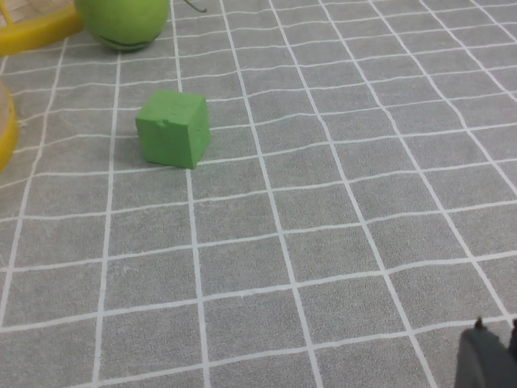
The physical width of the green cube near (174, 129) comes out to 1.9 inches.
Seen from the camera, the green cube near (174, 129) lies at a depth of 13.5 inches.
